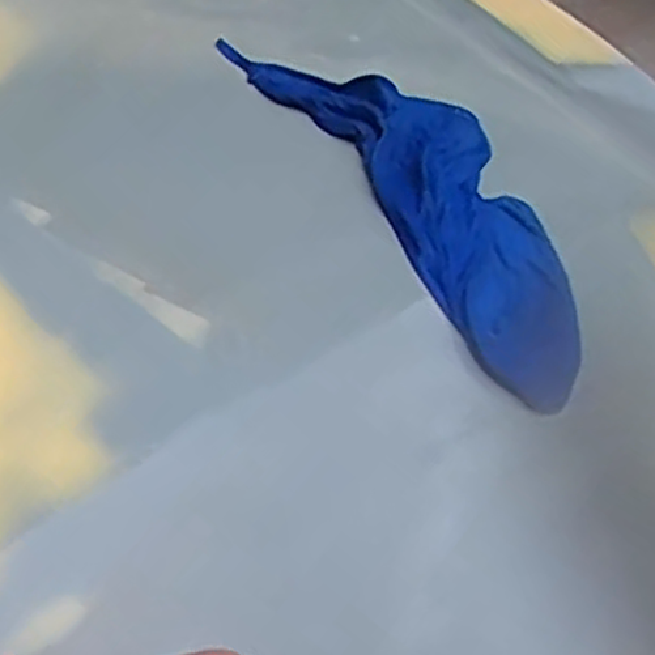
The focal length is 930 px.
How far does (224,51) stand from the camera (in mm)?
898

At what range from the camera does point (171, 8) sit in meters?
0.941

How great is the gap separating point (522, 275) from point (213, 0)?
0.477m

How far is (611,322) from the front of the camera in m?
1.067

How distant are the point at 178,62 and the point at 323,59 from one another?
198 mm

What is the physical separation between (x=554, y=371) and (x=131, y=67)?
0.473 meters

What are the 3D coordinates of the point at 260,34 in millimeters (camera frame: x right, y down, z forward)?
(-73, -321, 999)

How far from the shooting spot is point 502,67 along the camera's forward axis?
1023 mm

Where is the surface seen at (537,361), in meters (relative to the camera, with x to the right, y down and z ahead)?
(0.164, 0.026, 0.721)

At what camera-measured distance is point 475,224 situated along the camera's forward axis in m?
0.785

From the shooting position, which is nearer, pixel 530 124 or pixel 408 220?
pixel 408 220

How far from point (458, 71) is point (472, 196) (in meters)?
0.251

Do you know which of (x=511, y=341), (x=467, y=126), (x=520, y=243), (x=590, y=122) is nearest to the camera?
(x=511, y=341)

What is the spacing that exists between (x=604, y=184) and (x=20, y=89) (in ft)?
2.022

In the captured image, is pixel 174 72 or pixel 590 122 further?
pixel 590 122

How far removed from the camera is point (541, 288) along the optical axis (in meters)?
0.769

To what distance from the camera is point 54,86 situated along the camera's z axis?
0.839 meters

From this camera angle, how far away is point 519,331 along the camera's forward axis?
73.0cm

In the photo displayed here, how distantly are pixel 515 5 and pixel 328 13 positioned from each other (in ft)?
1.202

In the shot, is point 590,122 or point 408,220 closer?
point 408,220

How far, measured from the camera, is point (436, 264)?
2.425ft

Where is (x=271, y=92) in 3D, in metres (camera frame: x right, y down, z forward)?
(-0.052, -0.219, 0.852)

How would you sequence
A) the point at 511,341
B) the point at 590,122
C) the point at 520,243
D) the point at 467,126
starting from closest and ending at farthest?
1. the point at 511,341
2. the point at 520,243
3. the point at 467,126
4. the point at 590,122
